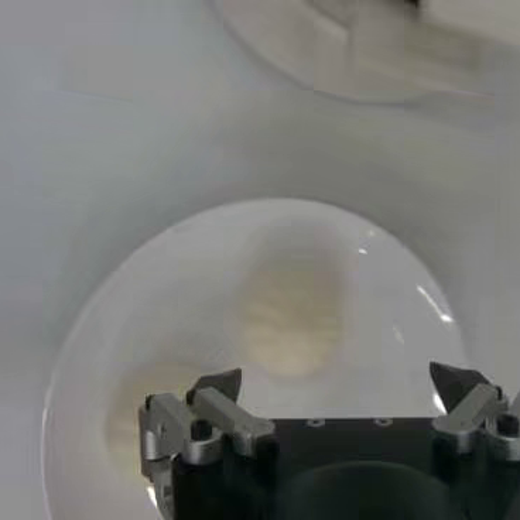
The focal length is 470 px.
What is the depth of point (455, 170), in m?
0.41
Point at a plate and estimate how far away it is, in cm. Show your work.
Location: (274, 287)
Edges: (45, 414), (428, 272)
Apparent span = √((428 - 45)² + (414 - 272)²) = 408 px
True span ≈ 28.0 cm
Distance = focal length · true span / apparent span = 470 · 28.0 / 408 = 32.3 cm
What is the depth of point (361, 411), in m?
0.37
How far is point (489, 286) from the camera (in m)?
0.42
